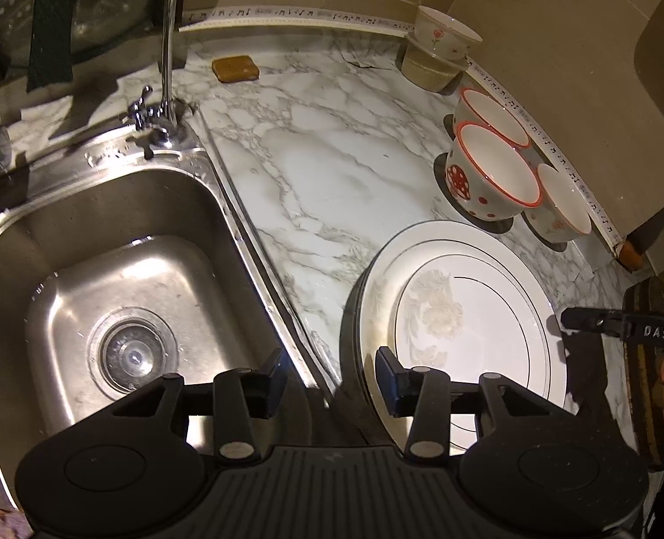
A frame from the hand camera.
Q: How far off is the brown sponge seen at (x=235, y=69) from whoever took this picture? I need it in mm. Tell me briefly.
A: About 321 millimeters.
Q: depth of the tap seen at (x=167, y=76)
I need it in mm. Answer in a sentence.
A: I'd say 222 millimeters.
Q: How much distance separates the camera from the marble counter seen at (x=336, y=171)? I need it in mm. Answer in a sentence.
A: It's roughly 301 millimeters from the lens.
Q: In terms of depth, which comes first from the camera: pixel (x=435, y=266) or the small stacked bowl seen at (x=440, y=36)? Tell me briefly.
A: Pixel (x=435, y=266), by the look of it.
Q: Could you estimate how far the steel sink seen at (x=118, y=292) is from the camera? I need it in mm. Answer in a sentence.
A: It's roughly 326 millimeters from the lens.
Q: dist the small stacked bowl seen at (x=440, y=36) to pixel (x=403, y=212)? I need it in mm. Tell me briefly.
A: Best guess: 307 millimeters.
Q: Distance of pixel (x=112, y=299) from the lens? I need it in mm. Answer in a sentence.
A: That's 320 millimeters.
